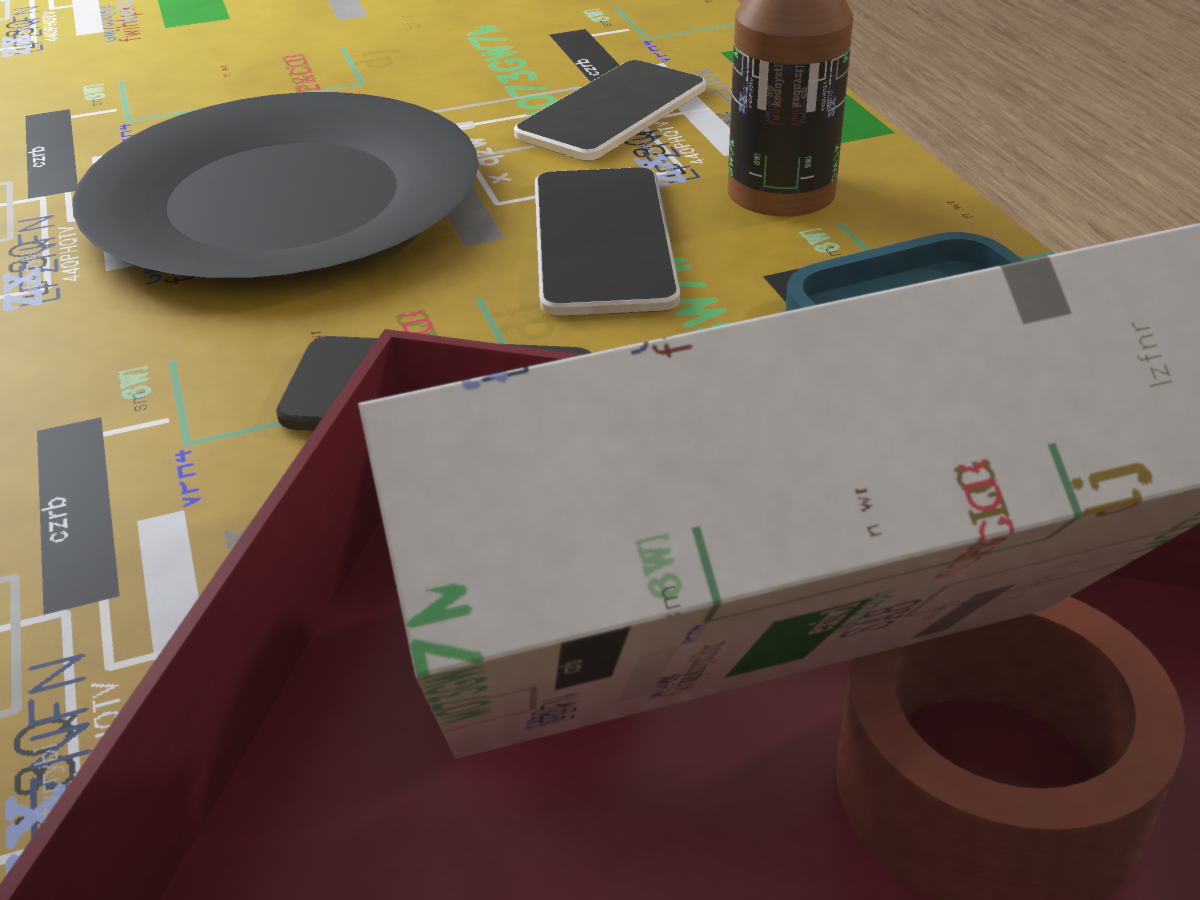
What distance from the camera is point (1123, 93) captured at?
261.6cm

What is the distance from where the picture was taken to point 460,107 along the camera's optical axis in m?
0.911

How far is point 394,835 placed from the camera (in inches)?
17.55

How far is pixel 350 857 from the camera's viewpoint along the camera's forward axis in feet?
1.441

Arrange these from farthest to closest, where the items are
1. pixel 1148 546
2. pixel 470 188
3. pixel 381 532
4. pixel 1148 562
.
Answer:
pixel 470 188
pixel 381 532
pixel 1148 562
pixel 1148 546

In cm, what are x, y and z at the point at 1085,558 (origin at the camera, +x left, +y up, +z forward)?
(-13.1, -2.9, 35.5)

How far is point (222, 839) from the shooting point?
0.446m

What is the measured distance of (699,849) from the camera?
43.9cm

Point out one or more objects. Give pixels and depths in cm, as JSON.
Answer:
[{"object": "plate", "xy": [275, 184], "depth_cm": 81.8}]

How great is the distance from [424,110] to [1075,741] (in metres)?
0.591

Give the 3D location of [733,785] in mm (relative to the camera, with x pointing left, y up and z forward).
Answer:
(-47, -117, 459)

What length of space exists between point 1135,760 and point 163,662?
11.95 inches

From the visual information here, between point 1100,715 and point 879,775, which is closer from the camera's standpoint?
point 879,775

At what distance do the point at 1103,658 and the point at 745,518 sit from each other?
21.5 centimetres

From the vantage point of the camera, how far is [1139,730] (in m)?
0.414

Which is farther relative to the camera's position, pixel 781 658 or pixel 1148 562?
pixel 1148 562

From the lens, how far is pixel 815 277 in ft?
2.297

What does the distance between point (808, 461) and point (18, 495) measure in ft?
1.426
